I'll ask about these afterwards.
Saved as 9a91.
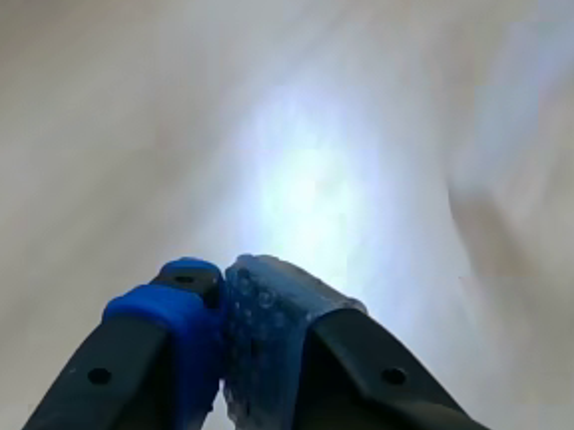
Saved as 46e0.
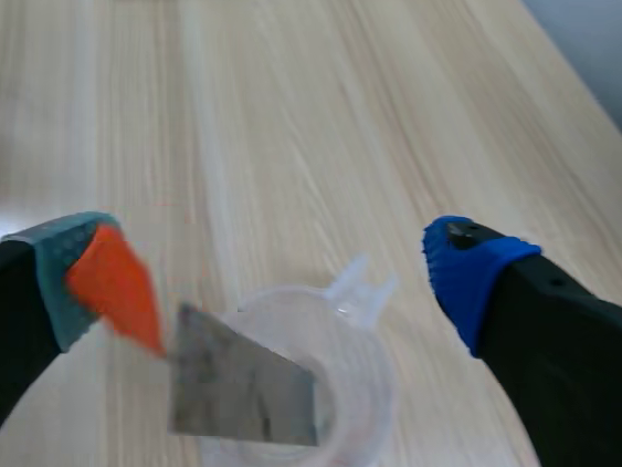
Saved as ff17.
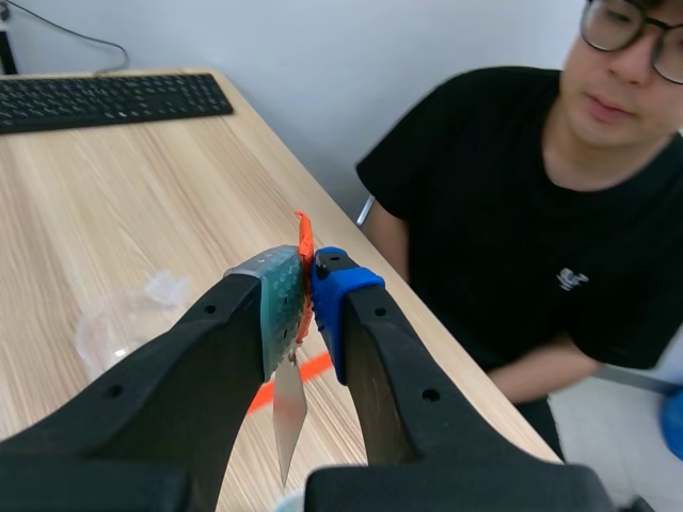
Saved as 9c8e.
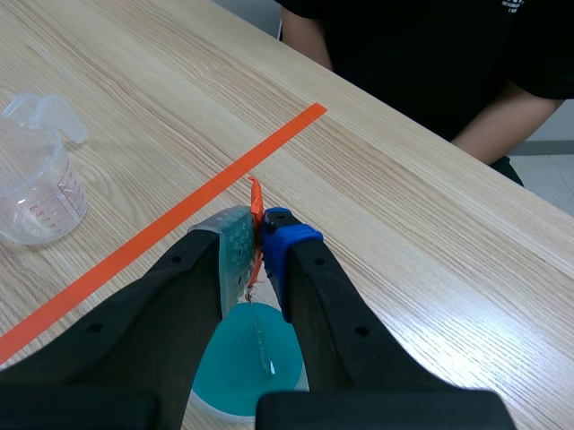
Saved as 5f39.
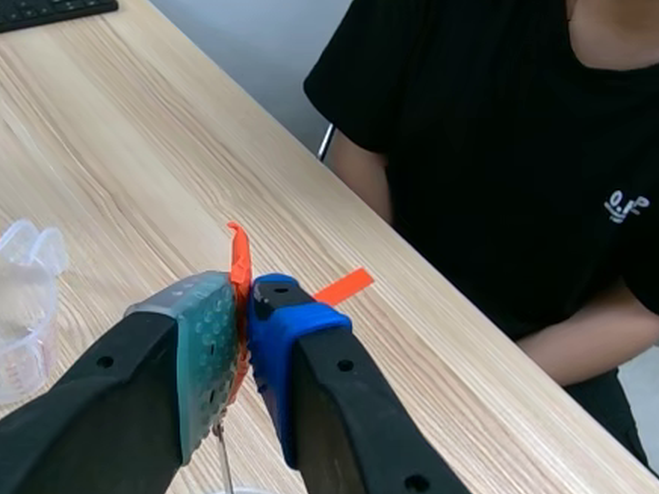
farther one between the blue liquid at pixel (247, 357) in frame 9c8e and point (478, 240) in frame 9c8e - point (478, 240) in frame 9c8e
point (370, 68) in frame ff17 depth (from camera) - 84.1 cm
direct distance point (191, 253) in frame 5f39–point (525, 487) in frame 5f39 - 34.7 cm
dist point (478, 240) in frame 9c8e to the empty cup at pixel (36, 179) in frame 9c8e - 39.4 cm
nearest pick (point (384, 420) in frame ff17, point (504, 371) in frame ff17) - point (384, 420) in frame ff17
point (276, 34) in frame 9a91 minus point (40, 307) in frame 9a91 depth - 6.6 cm
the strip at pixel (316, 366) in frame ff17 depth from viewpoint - 50.1 cm
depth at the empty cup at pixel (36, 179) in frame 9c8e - 25.6 cm
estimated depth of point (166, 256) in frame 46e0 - 31.1 cm
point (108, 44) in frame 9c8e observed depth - 47.7 cm
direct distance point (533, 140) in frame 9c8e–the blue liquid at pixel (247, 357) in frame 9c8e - 146.9 cm
